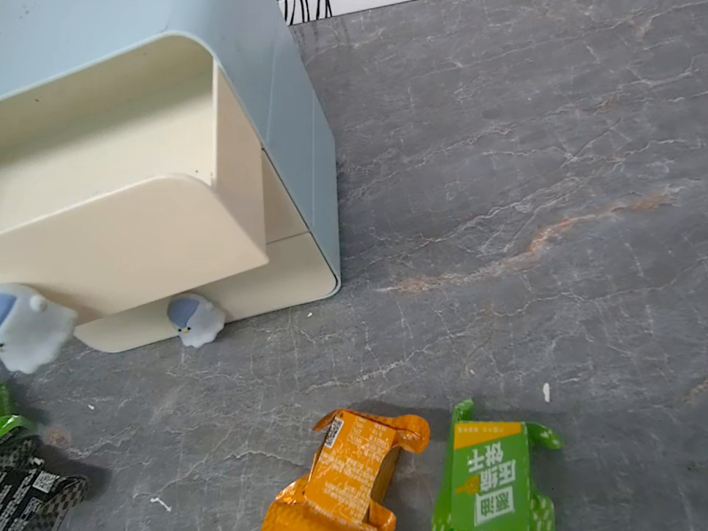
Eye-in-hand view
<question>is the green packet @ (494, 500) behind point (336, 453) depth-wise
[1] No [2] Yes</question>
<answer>1</answer>
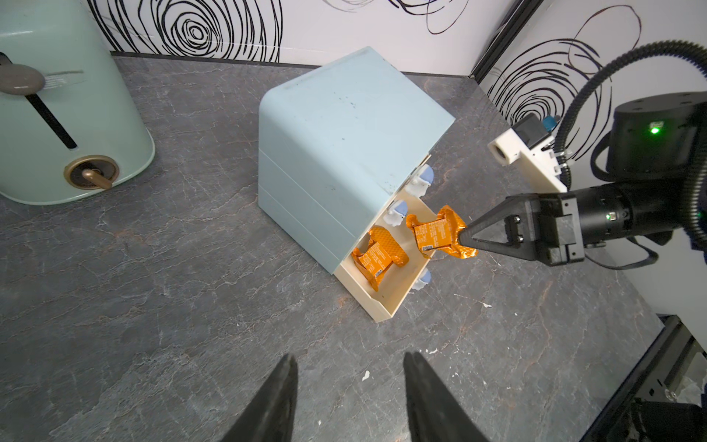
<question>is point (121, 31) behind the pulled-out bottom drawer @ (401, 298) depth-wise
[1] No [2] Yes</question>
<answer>2</answer>
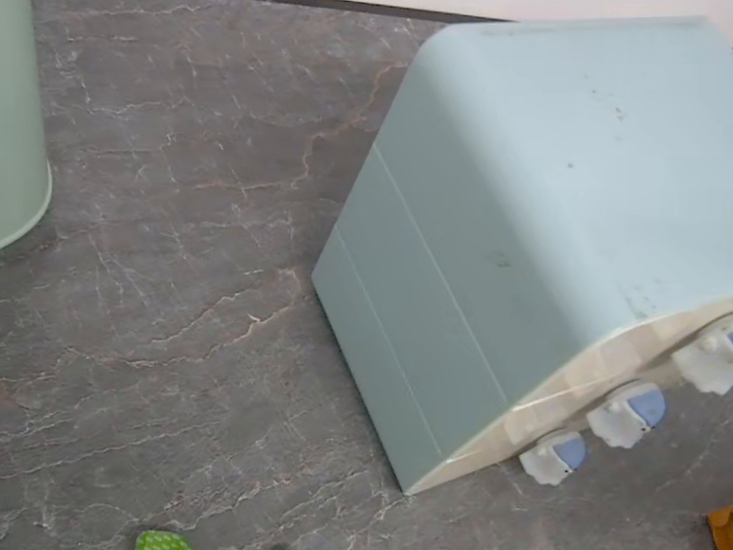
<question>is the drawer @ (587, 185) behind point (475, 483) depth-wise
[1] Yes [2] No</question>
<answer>2</answer>
